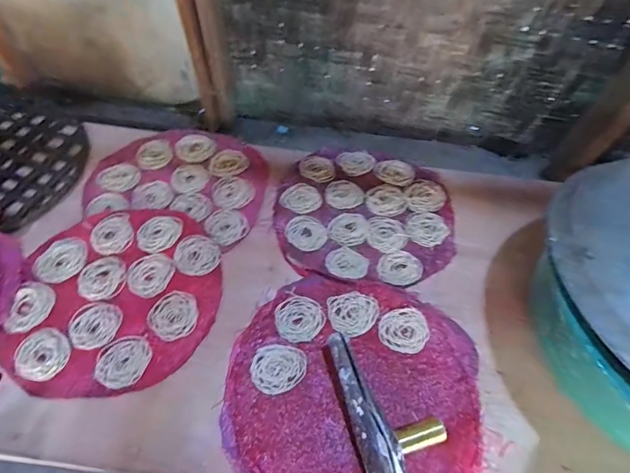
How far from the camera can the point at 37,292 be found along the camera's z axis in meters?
0.652

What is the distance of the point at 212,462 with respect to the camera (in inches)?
20.96

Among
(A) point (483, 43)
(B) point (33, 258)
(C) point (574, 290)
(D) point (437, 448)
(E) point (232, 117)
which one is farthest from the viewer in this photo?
(E) point (232, 117)

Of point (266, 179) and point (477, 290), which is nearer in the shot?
point (477, 290)

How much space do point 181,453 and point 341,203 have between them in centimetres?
51.2

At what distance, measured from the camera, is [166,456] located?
21.38 inches

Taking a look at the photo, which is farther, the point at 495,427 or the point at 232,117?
the point at 232,117

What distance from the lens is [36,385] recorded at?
22.57 inches

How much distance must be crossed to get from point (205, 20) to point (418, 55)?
0.453 meters

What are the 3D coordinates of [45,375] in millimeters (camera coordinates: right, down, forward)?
(-416, 214, 584)

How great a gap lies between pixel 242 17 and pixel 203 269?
1.809 feet

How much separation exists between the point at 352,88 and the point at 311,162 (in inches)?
9.50

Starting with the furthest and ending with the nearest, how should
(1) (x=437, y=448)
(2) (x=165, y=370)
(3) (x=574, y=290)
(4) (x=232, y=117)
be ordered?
(4) (x=232, y=117), (2) (x=165, y=370), (1) (x=437, y=448), (3) (x=574, y=290)

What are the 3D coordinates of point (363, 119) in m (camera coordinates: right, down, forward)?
(0.126, -0.301, 1.006)

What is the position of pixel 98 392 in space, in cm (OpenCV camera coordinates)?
(-33.0, 23.8, 57.7)

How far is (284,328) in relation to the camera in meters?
0.632

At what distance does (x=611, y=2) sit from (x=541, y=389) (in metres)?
0.694

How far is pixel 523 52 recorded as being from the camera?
818mm

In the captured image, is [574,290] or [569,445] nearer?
[574,290]

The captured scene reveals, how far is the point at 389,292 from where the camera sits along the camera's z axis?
67.4cm

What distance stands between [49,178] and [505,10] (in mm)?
973

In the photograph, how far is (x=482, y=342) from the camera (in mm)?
647

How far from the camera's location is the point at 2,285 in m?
0.659
